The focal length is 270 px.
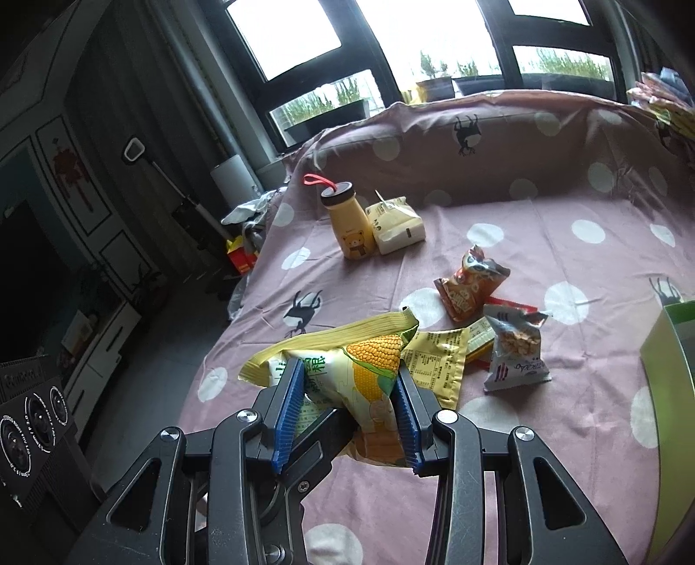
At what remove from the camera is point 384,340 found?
11.0 centimetres

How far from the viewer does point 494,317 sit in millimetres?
228

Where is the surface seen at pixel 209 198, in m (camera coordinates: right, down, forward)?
(-0.738, -0.535, 1.248)

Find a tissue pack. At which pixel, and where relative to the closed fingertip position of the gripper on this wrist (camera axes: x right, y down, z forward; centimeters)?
(398, 226), offset (8.9, -15.7, 31.4)

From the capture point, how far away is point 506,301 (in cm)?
28.9

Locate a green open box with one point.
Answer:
[669,348]

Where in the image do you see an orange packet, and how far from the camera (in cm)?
(469,283), 29.8 cm

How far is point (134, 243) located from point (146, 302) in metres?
0.543

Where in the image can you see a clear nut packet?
[517,352]

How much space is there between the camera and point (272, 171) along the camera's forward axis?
1.222m

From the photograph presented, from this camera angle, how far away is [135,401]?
1.146 meters

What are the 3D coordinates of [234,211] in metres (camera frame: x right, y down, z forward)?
(-0.345, -0.267, 0.755)

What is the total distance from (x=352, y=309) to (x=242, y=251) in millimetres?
760

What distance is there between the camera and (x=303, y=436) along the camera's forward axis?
0.288 ft

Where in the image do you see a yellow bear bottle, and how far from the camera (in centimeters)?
(350, 226), 45.7 centimeters

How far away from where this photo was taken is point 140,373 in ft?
4.356

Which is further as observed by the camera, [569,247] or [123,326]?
[123,326]

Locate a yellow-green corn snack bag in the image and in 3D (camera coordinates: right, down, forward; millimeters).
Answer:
[369, 361], at (10, 25, 104)

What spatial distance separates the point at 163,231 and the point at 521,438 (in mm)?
2161

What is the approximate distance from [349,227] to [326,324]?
175mm

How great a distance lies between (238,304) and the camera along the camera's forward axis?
29.52 inches

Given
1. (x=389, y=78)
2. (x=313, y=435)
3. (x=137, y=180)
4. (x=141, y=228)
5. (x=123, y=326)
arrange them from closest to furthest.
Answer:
(x=313, y=435) → (x=389, y=78) → (x=137, y=180) → (x=123, y=326) → (x=141, y=228)

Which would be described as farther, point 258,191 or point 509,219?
point 258,191
